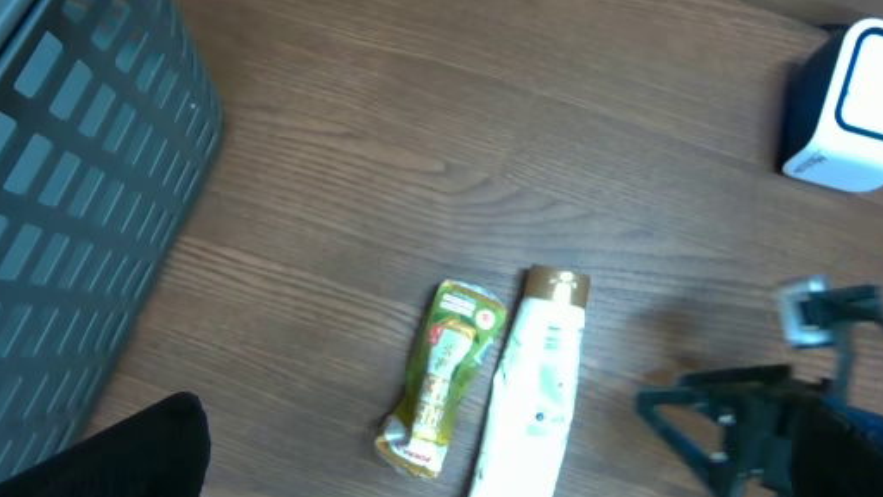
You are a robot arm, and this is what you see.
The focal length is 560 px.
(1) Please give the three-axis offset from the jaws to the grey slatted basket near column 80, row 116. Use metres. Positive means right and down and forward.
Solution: [-0.187, -0.006, 0.179]
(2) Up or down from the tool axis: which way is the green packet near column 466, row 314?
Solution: down
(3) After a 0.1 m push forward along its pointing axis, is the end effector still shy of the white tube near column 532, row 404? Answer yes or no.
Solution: yes
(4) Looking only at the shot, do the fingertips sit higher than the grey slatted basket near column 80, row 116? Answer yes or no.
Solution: no
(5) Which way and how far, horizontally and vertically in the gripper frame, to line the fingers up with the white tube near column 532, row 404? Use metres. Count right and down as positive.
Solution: [0.030, 0.222]
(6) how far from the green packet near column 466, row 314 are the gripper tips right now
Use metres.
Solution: 0.307
